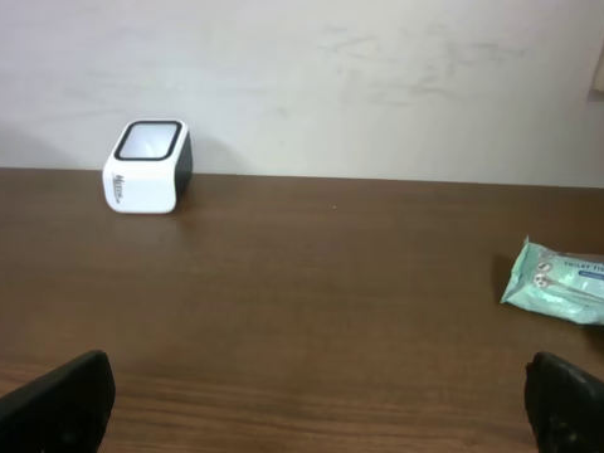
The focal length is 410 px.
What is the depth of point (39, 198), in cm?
56.1
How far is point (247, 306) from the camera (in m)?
0.373
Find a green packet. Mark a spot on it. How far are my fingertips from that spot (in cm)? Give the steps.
Where the fingertips would meet: at (312, 375), depth ~ 9.5 cm
Green packet: at (581, 288), depth ~ 34.3 cm
Forward = object depth - fingertip depth = 34.3 - 9.5 = 24.8 cm
Right of the fingertips ~ 22.7 cm
Down from the fingertips ~ 1.9 cm
Distance = sqrt(forward**2 + right**2 + down**2) = sqrt(24.8**2 + 22.7**2 + 1.9**2) = 33.7 cm
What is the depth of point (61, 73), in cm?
58.3
